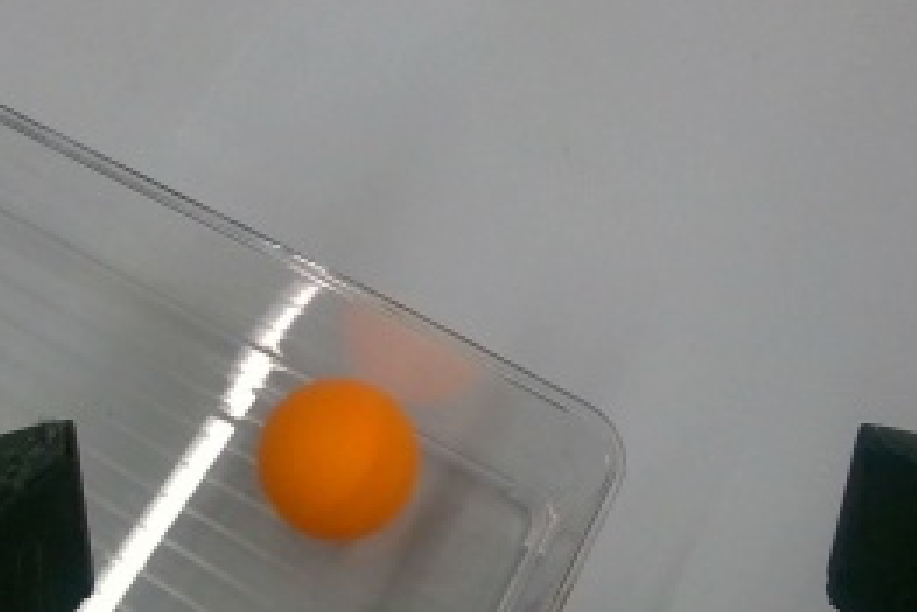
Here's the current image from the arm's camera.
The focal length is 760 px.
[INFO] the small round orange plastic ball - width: 0.04 metres.
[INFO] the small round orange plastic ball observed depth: 0.18 metres.
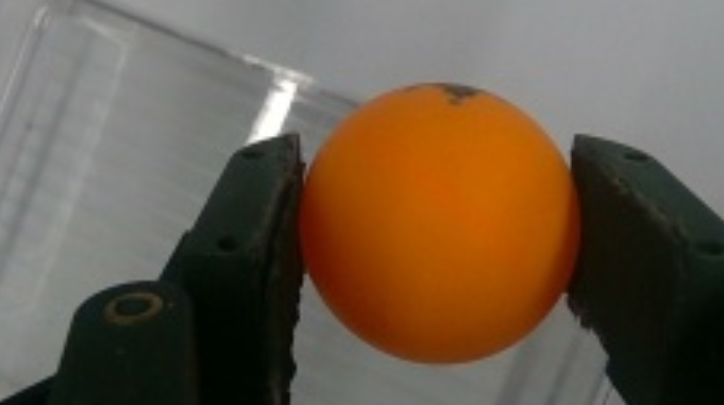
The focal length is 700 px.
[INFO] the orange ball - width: 0.03 metres.
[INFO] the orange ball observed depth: 0.08 metres.
